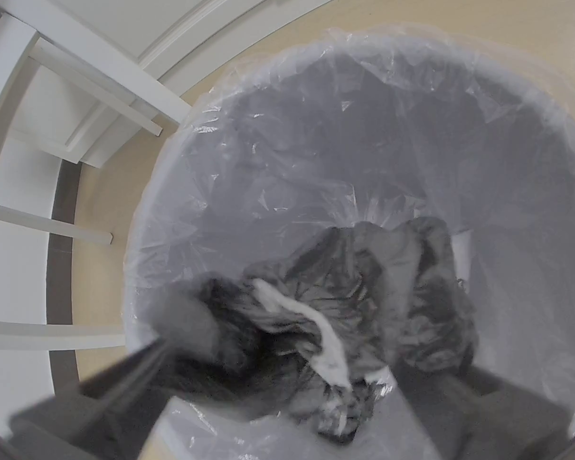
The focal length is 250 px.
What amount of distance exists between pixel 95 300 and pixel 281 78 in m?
0.797

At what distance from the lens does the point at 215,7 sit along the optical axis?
369 mm

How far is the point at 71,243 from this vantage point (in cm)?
73.7

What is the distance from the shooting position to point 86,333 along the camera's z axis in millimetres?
268

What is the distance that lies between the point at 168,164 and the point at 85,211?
0.897 metres

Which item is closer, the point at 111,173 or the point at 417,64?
the point at 417,64

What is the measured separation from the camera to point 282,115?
0.409 ft

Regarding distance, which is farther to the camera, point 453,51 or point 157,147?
point 157,147

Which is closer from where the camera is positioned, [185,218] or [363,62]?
[363,62]

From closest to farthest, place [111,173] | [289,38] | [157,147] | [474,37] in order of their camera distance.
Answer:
[474,37], [289,38], [157,147], [111,173]

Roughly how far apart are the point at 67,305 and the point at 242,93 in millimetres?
973

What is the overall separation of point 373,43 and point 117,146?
0.855 meters

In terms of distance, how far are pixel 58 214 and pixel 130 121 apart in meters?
0.496

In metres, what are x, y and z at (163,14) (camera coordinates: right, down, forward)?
(-0.251, -0.426, 0.347)

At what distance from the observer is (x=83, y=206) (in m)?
0.746

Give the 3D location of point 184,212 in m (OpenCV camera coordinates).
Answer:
(-0.060, -0.009, 0.138)

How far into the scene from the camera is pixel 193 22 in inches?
15.21

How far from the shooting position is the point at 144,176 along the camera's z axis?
1.898ft

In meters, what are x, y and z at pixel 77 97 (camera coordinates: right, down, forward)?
(-0.536, -0.323, 0.445)

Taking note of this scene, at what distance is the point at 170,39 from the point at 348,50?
535 mm

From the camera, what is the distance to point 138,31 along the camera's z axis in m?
0.362

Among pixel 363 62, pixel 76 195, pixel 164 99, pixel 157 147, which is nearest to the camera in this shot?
pixel 363 62

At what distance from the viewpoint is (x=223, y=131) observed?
123mm
